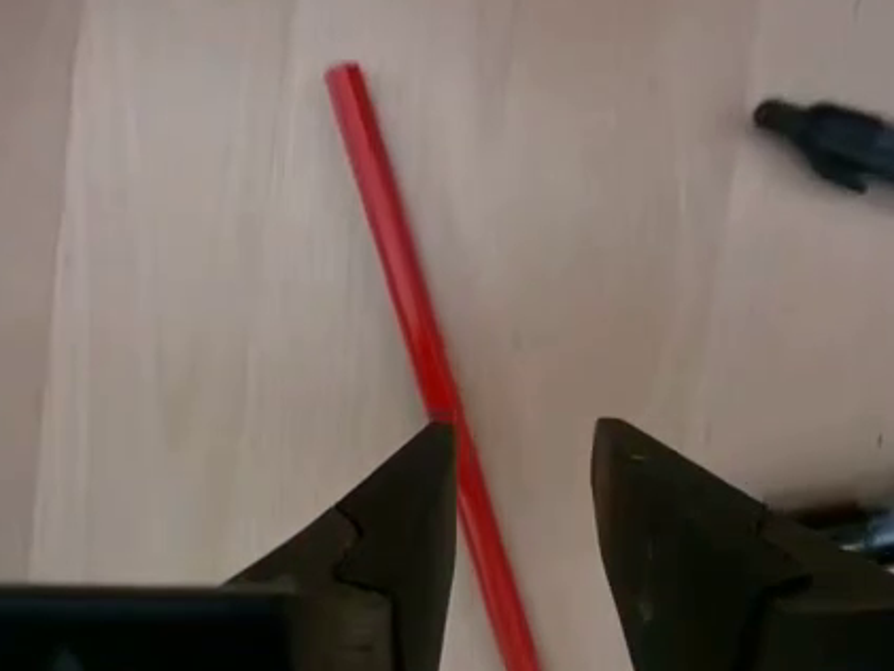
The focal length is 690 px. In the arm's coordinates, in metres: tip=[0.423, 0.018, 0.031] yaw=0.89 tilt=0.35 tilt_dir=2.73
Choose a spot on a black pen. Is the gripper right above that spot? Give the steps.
Black pen: at (856, 145)
Going straight down, the gripper lands at: (511, 420)
Offset right in the picture ≈ 0.064 m
Offset up in the picture ≈ 0.052 m
Picture right, in the arm's axes = (cos(yaw), sin(yaw)) = (cos(0.89), sin(0.89)) = (0.629, 0.777)
Picture up, in the arm's axes = (-sin(yaw), cos(yaw)) = (-0.777, 0.629)
Move = offset right · picture right + offset up · picture up = 0.064 · (0.629, 0.777) + 0.052 · (-0.777, 0.629) = (0.000, 0.082) m
New position = tip + move = (0.423, 0.018) + (0.000, 0.082) = (0.423, 0.100) m
Distance to move = √(0.000² + 0.082²) = 0.082 m
Lined up (within 0.02 m)? 0.082 ≥ 0.02, so no
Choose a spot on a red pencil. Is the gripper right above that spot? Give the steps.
Red pencil: at (351, 102)
Going straight down, the gripper lands at: (511, 420)
Offset right in the picture ≈ -0.031 m
Offset up in the picture ≈ 0.065 m
Picture right, in the arm's axes = (cos(yaw), sin(yaw)) = (cos(0.89), sin(0.89)) = (0.629, 0.777)
Picture up, in the arm's axes = (-sin(yaw), cos(yaw)) = (-0.777, 0.629)
Move = offset right · picture right + offset up · picture up = -0.031 · (0.629, 0.777) + 0.065 · (-0.777, 0.629) = (-0.070, 0.017) m
New position = tip + move = (0.423, 0.018) + (-0.070, 0.017) = (0.353, 0.035) m
Distance to move = √((-0.070)² + 0.017²) = 0.072 m
Lined up (within 0.02 m)? 0.072 ≥ 0.02, so no
